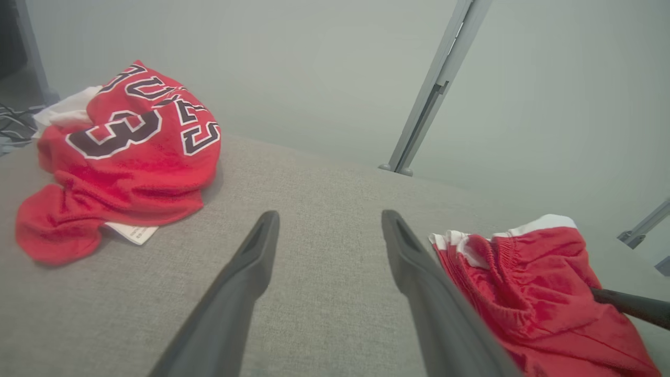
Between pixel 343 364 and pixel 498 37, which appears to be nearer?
pixel 343 364

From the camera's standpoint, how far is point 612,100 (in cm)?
65.3

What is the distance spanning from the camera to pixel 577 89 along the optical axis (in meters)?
0.643

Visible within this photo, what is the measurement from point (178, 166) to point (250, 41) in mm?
487

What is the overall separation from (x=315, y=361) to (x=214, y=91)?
2.245 feet

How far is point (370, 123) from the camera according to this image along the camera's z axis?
2.316 ft

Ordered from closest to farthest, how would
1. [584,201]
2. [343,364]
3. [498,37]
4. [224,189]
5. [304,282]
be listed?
[343,364] → [304,282] → [224,189] → [498,37] → [584,201]

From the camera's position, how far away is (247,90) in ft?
2.139

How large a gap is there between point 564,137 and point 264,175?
86.5 cm

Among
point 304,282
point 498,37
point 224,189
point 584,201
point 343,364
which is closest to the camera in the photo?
point 343,364

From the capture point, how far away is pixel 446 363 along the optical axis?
5.5cm

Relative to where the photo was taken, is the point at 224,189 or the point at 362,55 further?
the point at 362,55

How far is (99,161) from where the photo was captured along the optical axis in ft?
0.716

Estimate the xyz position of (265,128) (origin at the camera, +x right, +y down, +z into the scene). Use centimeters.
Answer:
(-19.1, -20.0, 71.3)

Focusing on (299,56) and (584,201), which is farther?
(584,201)

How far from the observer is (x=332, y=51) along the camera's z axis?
601 mm

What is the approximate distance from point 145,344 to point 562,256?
1.190ft

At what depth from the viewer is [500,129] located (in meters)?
0.716

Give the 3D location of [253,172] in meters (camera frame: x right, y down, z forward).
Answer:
(-0.105, -0.036, 0.332)

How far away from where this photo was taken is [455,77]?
64.5 centimetres

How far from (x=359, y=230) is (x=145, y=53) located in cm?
69.4

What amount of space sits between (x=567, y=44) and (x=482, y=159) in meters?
0.334

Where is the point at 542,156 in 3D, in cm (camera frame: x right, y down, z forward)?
(62.6, -13.4, 75.8)
